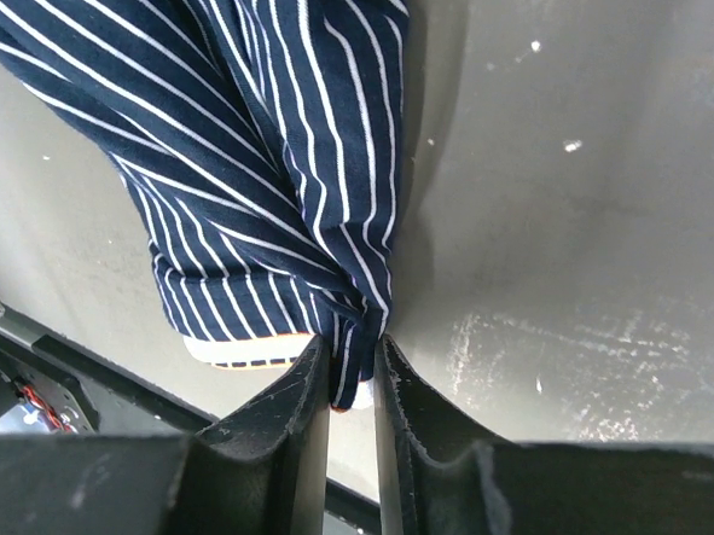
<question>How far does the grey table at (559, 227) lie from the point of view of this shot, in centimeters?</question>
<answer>10.6 centimeters.</answer>
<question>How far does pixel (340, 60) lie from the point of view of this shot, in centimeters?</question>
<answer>9.1 centimeters.</answer>
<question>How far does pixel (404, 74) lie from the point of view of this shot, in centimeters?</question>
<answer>10.4 centimeters.</answer>
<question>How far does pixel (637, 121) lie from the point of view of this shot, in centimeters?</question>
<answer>8.7 centimeters.</answer>
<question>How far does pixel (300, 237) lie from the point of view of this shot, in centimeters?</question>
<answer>12.2 centimeters.</answer>
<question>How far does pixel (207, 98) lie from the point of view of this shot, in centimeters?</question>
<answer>11.2 centimeters.</answer>
